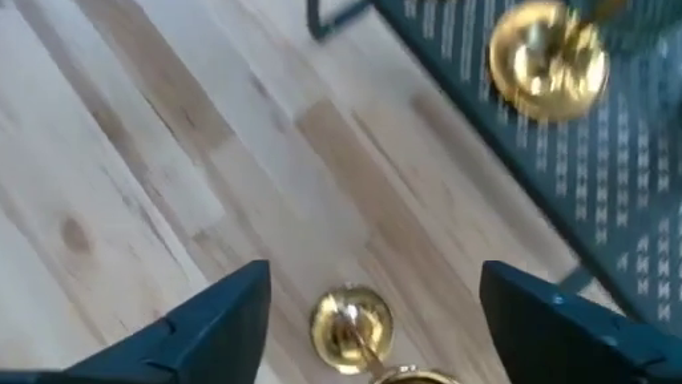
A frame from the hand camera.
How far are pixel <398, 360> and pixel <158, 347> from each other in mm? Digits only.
299
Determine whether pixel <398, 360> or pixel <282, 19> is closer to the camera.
pixel <398, 360>
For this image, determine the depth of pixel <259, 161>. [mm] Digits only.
357
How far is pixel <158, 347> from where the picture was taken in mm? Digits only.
62
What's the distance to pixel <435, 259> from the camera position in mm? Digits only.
347
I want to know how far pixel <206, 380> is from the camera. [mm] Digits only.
66
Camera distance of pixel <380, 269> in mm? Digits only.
345
